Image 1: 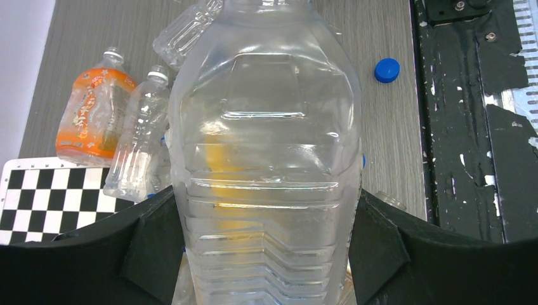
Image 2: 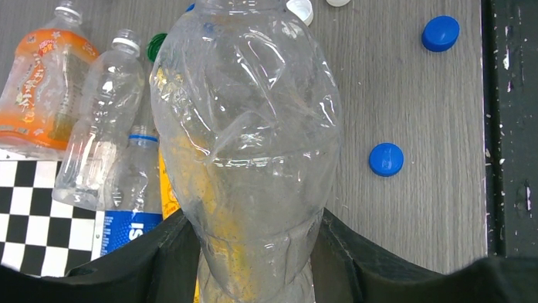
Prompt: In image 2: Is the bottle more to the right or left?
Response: Left

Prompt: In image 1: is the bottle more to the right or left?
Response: Left

